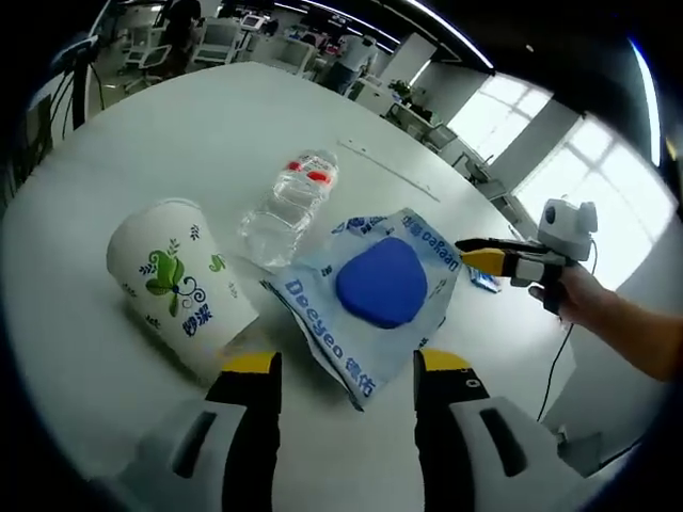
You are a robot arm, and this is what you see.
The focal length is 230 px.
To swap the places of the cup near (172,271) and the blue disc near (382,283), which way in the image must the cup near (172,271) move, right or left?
right

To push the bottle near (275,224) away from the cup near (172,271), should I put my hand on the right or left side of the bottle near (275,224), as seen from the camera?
left

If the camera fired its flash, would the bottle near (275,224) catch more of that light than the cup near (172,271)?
no

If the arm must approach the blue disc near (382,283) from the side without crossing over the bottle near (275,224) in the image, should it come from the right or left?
right

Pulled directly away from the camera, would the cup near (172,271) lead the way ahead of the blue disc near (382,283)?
no

